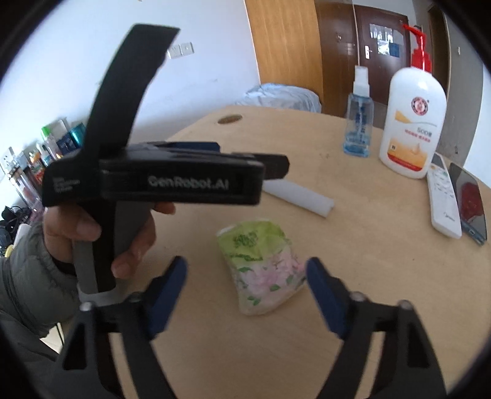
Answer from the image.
(1) If the image were spun half a turn in its own plane, would the small green-and-pale soft packet at pixel (x=268, y=273) lie to the left or right of the blue spray bottle at pixel (x=357, y=137)?
1) left
2) right
Solution: 2
(2) Sweeping the blue spray bottle at pixel (x=357, y=137) farther from the small green-and-pale soft packet at pixel (x=268, y=273): fingers go on which side of the blue spray bottle at pixel (x=357, y=137), right or left, in the camera view?
1) right
2) left
Solution: 2
